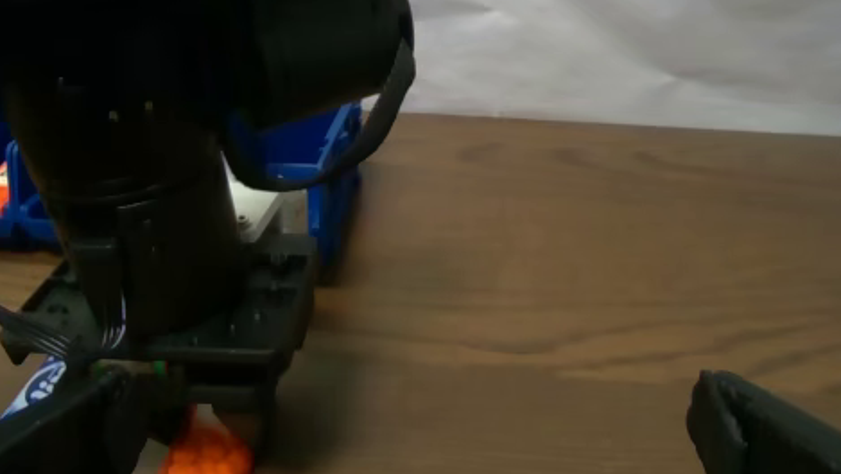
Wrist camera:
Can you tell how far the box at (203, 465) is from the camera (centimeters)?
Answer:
The depth is 25.1cm.
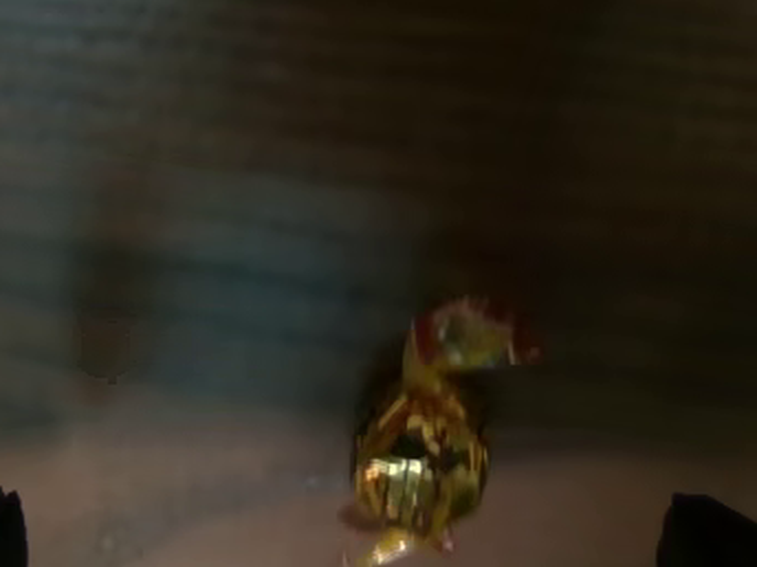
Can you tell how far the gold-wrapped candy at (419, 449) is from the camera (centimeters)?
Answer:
The depth is 9.9cm.
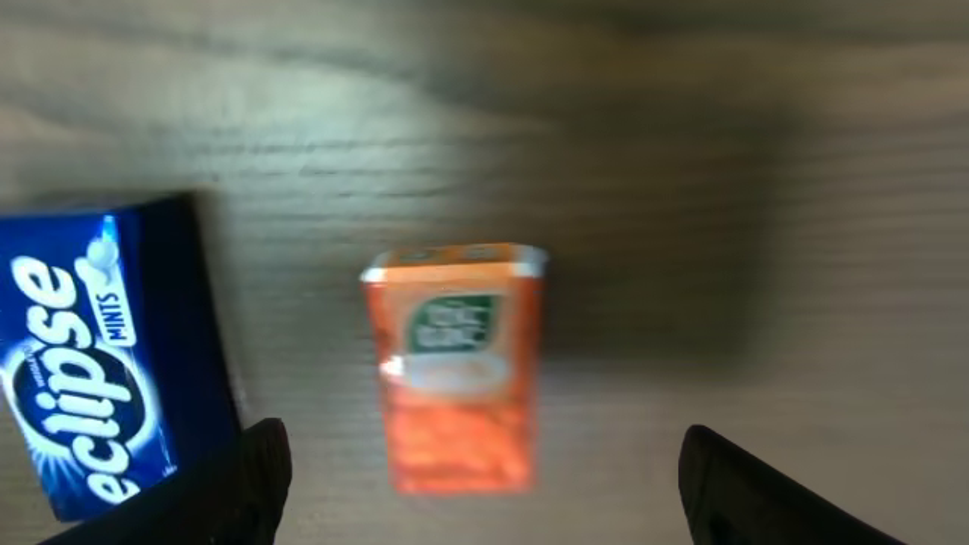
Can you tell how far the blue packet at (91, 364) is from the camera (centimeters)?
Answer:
The depth is 11.0cm.
